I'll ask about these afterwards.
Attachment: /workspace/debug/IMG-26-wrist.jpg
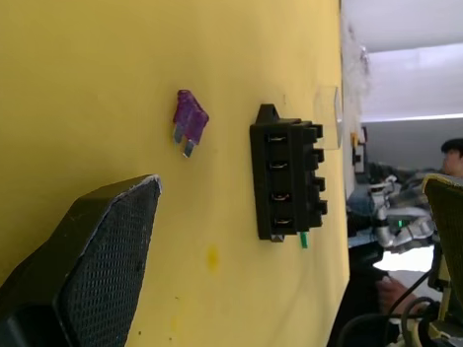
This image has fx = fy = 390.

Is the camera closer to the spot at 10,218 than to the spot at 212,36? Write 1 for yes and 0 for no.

1

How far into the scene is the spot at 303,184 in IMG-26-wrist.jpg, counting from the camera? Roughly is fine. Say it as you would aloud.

Nine inches.

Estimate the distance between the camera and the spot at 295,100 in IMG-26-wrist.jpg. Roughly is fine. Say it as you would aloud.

Thirteen inches.

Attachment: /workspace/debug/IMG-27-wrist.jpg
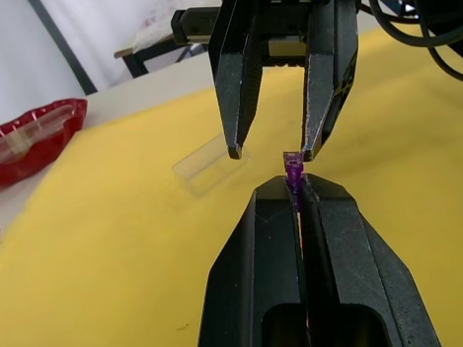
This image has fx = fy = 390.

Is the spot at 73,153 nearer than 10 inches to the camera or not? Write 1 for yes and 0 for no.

0

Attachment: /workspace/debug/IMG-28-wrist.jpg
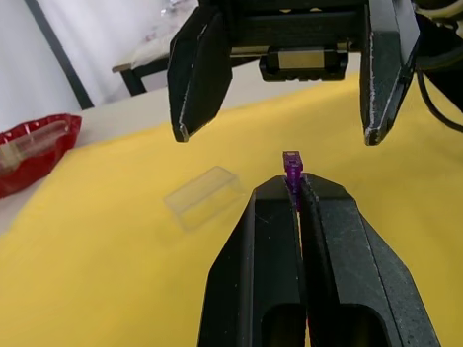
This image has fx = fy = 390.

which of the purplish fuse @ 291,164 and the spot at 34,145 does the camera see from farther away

The spot at 34,145.

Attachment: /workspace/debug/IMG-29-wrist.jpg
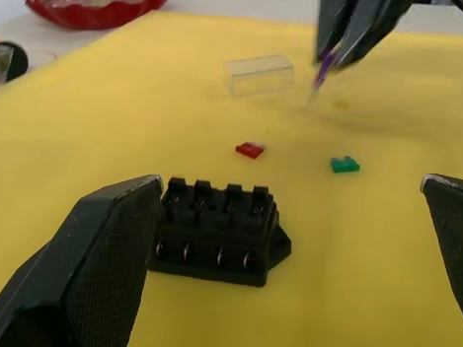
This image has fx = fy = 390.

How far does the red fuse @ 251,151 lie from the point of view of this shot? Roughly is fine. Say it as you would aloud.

Eleven inches.

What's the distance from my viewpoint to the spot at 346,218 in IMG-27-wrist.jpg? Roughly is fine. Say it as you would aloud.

Three inches.

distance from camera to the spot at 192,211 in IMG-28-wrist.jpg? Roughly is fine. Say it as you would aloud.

Fourteen inches.

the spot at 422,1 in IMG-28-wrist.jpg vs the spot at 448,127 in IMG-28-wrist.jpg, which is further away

The spot at 448,127 in IMG-28-wrist.jpg.

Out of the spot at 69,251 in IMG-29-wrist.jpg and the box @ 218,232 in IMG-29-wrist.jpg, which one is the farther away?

The box @ 218,232 in IMG-29-wrist.jpg.

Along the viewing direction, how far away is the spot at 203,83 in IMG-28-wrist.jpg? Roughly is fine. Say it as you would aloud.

Six inches.

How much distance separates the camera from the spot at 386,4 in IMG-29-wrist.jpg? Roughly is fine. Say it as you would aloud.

Six inches.

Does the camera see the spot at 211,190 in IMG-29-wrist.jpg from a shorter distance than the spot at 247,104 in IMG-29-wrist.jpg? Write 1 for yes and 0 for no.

1

